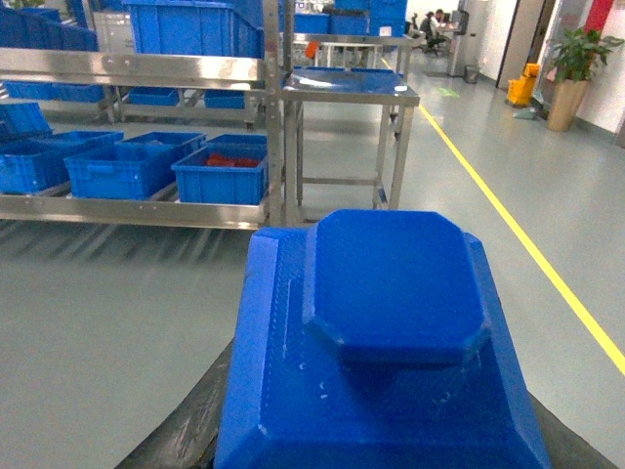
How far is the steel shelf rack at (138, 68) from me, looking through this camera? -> 132.5cm
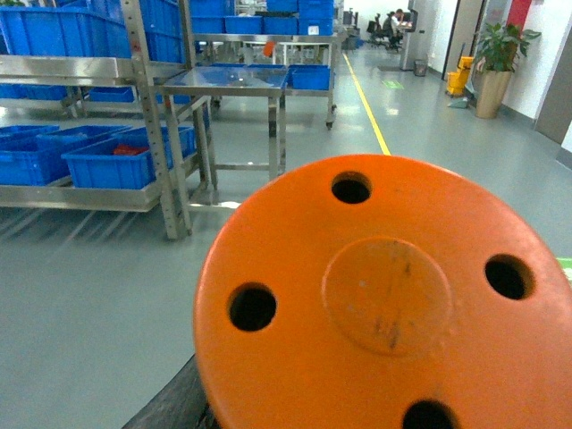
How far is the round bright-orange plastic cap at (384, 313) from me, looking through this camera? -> 6.7cm
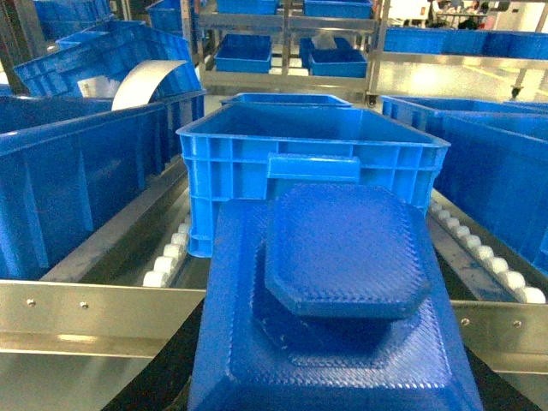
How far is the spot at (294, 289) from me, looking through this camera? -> 6.1cm
